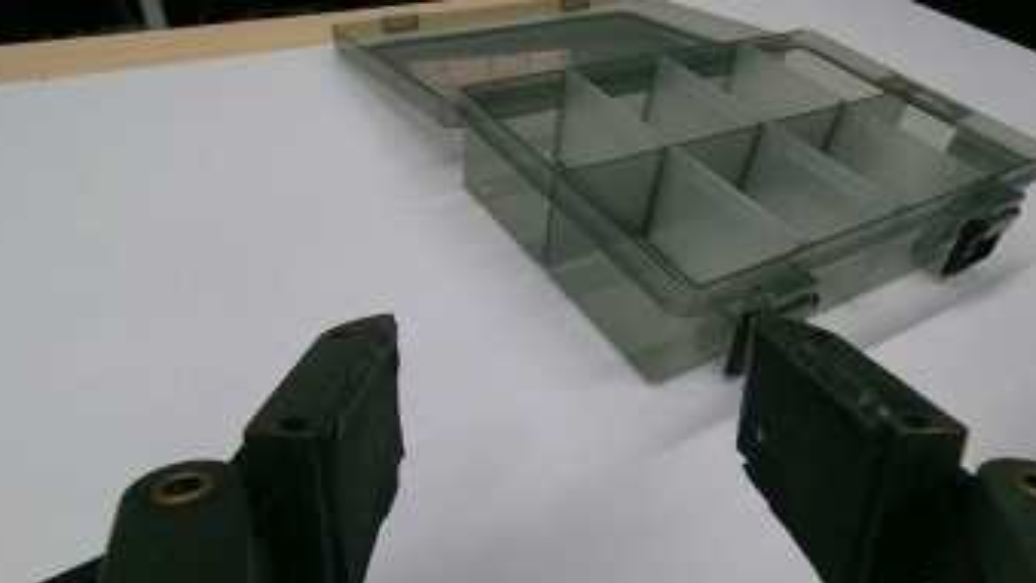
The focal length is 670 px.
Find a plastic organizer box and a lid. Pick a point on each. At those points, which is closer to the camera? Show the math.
Plastic organizer box: pixel (793, 178), depth ≈ 24.6 cm
Lid: pixel (441, 53), depth ≈ 35.2 cm
Depths: 24.6 < 35.2
Answer: plastic organizer box
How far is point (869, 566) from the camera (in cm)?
8.0
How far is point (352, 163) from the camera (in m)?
0.279
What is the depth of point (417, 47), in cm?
35.4
